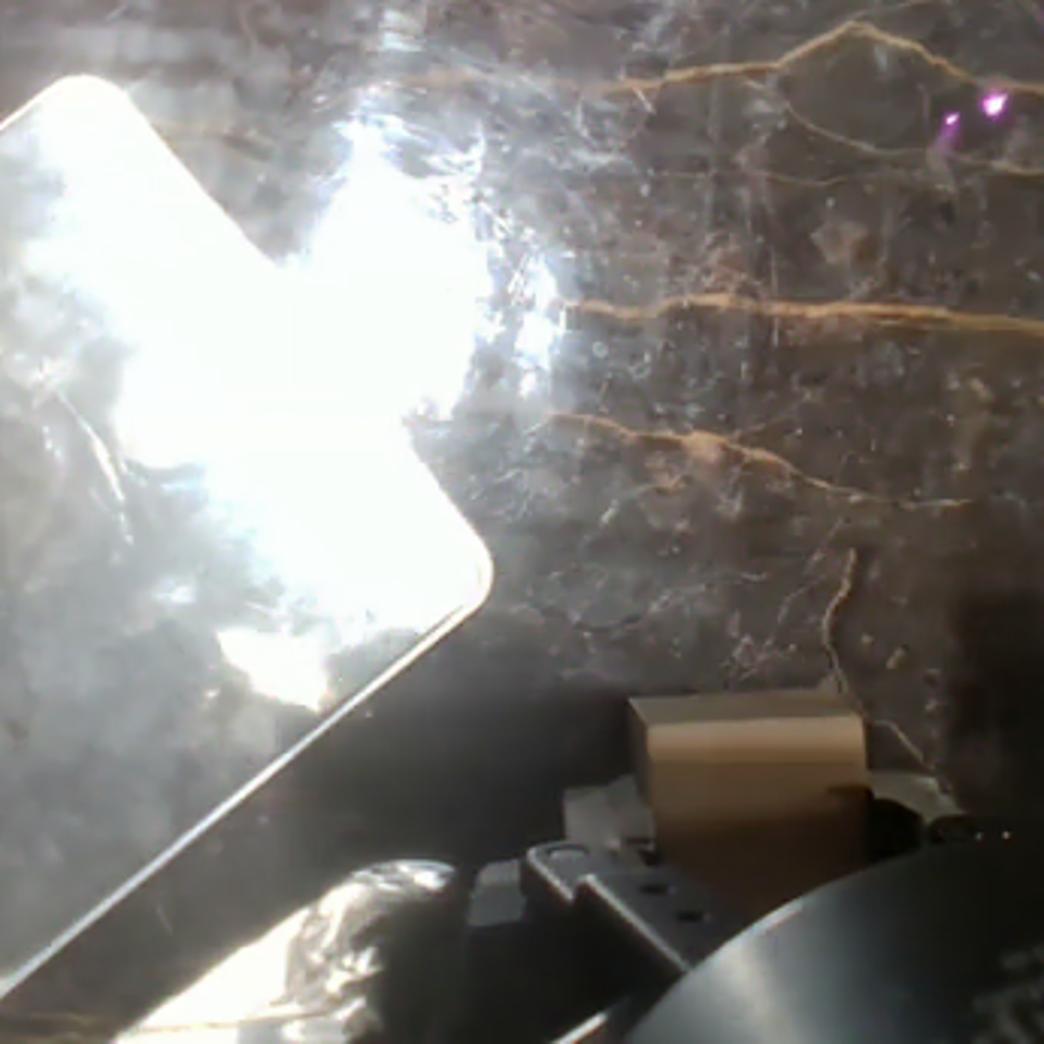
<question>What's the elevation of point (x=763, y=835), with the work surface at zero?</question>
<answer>42 millimetres.</answer>
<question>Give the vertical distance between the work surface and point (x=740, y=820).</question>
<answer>41 millimetres.</answer>
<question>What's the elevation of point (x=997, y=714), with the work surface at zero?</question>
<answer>0 millimetres.</answer>
